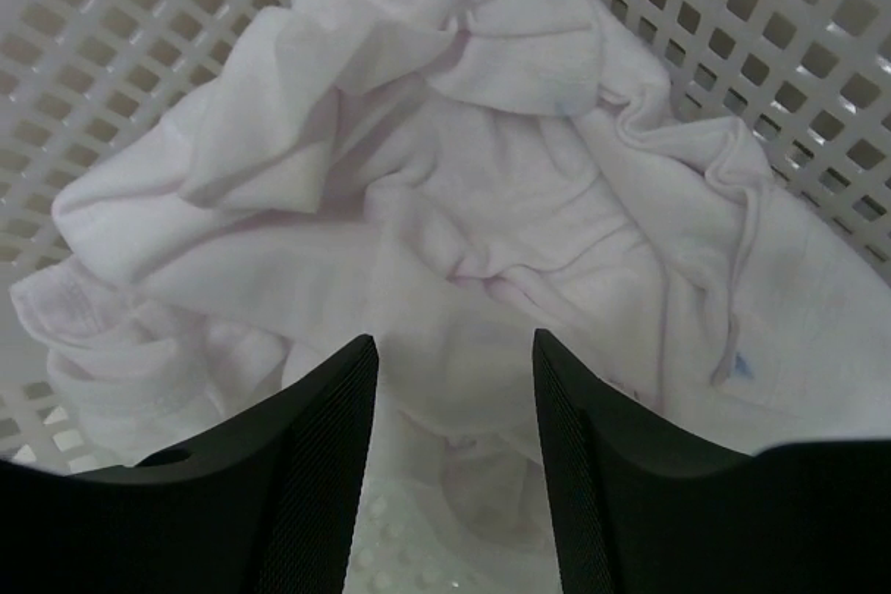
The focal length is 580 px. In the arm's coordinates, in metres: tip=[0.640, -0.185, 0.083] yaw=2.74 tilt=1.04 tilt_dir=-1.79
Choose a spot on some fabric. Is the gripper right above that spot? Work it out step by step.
Fabric: pixel (435, 159)
Spot straight below the gripper: (468, 345)
Error right in the picture: about -0.014 m
Error up in the picture: about 0.059 m
Picture right, in the arm's axes = (cos(yaw), sin(yaw)) = (cos(2.74), sin(2.74)) = (-0.920, 0.391)
Picture up, in the arm's axes = (-sin(yaw), cos(yaw)) = (-0.391, -0.920)
Move = error right * picture right + error up * picture up = -0.014 * (-0.920, 0.391) + 0.059 * (-0.391, -0.920) = (-0.010, -0.060) m
New position = tip + move = (0.640, -0.185) + (-0.010, -0.060) = (0.630, -0.245) m
Distance to move = sqrt((-0.010)^2 + (-0.060)^2) = 0.061 m
Lined up (within 0.02 m)? 0.061 >= 0.02, so no
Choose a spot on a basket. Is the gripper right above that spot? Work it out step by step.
Basket: pixel (790, 22)
Spot straight below the gripper: (468, 345)
Error right in the picture: about 0.084 m
Error up in the picture: about 0.073 m
Picture right, in the arm's axes = (cos(yaw), sin(yaw)) = (cos(2.74), sin(2.74)) = (-0.920, 0.391)
Picture up, in the arm's axes = (-sin(yaw), cos(yaw)) = (-0.391, -0.920)
Move = error right * picture right + error up * picture up = 0.084 * (-0.920, 0.391) + 0.073 * (-0.391, -0.920) = (-0.106, -0.034) m
New position = tip + move = (0.640, -0.185) + (-0.106, -0.034) = (0.534, -0.219) m
Distance to move = sqrt((-0.106)^2 + (-0.034)^2) = 0.111 m
Lined up (within 0.02 m)? 0.111 >= 0.02, so no
